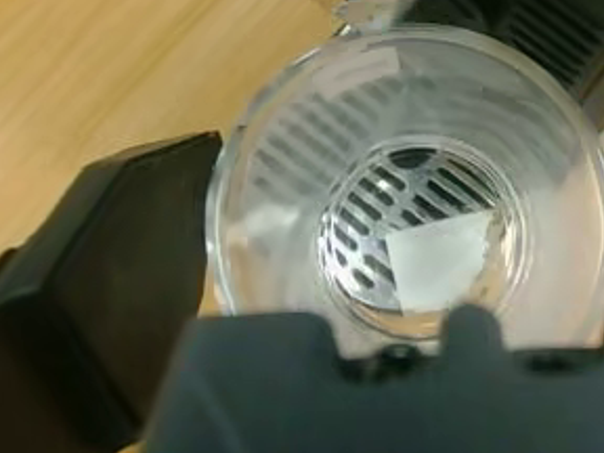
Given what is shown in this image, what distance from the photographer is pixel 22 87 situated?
0.808 ft

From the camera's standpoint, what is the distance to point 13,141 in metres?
0.24

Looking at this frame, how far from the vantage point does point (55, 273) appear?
0.08 metres

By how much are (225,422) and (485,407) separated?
0.02m

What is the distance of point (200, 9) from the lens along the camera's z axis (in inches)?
9.37

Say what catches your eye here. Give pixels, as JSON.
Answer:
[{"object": "small clear tumbler", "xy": [412, 187]}]

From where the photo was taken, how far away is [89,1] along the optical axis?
246 millimetres

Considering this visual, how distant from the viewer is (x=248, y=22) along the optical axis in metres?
0.23

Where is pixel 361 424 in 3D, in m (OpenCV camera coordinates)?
(0.005, 0.015, 0.050)

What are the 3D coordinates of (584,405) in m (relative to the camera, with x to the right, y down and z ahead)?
(0.021, 0.014, 0.046)

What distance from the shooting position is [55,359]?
86 millimetres

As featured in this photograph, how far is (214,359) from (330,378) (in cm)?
1.1

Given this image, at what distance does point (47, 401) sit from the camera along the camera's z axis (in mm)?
87
